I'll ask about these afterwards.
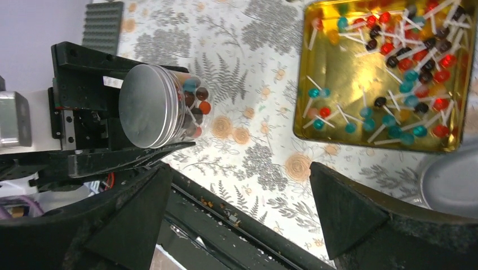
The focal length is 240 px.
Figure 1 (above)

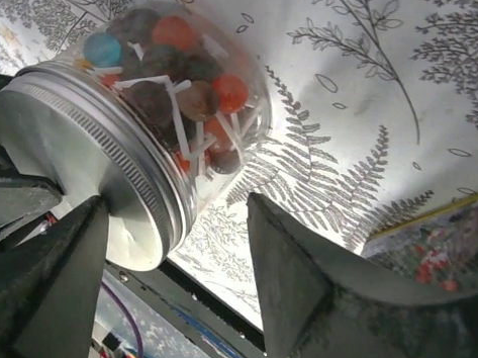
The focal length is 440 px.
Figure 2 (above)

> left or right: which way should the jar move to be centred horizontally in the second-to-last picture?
right
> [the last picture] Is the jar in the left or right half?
left
